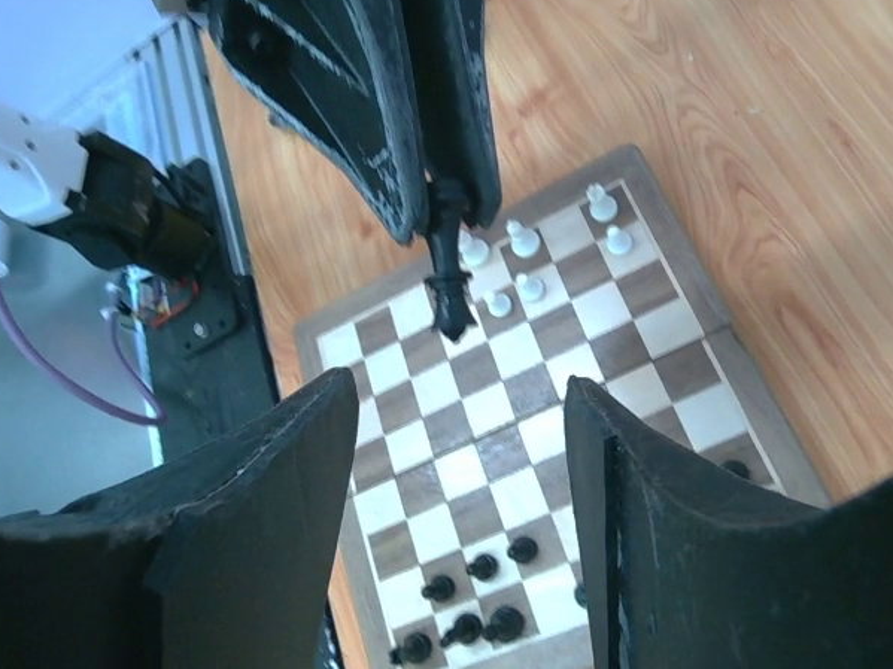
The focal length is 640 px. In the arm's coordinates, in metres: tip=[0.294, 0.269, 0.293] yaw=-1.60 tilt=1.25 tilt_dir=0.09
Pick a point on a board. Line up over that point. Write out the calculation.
Board: at (456, 479)
Where the gripper would land: (638, 479)
Offset right in the image ~ -0.111 m
Offset up in the image ~ 0.004 m
Image right, in the arm's axes = (cos(yaw), sin(yaw)) = (cos(-1.60), sin(-1.60)) = (-0.029, -1.000)
Image up, in the arm's axes = (-sin(yaw), cos(yaw)) = (1.000, -0.029)
Move = offset right * image right + offset up * image up = -0.111 * (-0.029, -1.000) + 0.004 * (1.000, -0.029) = (0.007, 0.111) m
Goal = tip + move = (0.294, 0.269) + (0.007, 0.111) = (0.301, 0.380) m
Distance to move = sqrt(0.007**2 + 0.111**2) = 0.111 m
Lined up to begin with (within 0.02 m)? 0.111 >= 0.02, so no
